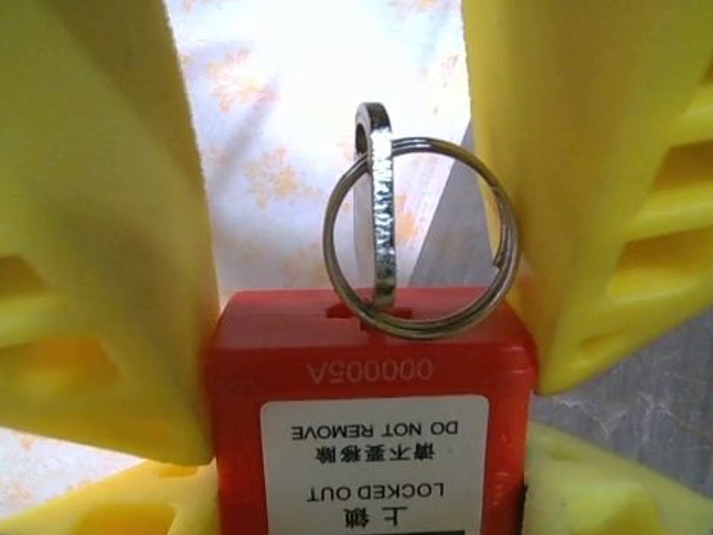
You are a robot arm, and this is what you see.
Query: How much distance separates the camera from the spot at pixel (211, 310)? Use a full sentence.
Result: The image puts the spot at pixel (211, 310) at a depth of 7.6 cm.
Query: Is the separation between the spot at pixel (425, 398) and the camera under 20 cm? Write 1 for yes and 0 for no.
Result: 1
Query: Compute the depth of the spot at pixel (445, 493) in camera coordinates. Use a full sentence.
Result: The camera sees the spot at pixel (445, 493) at a depth of 7.3 cm.
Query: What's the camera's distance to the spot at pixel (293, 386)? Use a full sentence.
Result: The estimated depth of the spot at pixel (293, 386) from the camera is 6.9 cm.
